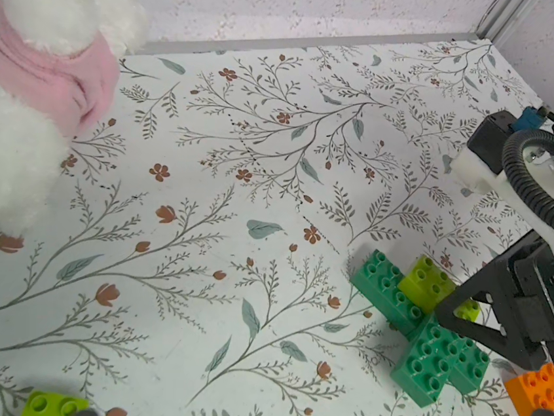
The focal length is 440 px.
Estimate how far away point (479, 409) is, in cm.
36.3
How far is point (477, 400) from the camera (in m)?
0.367
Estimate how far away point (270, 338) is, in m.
0.333
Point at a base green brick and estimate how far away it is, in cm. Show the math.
Pixel: (379, 278)
Endpoints: (364, 264), (419, 323)
Apparent size = sqrt((419 - 364)^2 + (323 - 264)^2) = 81 px
Real size: about 6.5 cm
Depth = focal length * real size / apparent size = 440 * 6.5 / 81 = 35.3 cm
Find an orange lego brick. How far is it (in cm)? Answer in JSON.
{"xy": [541, 390], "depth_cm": 37.4}
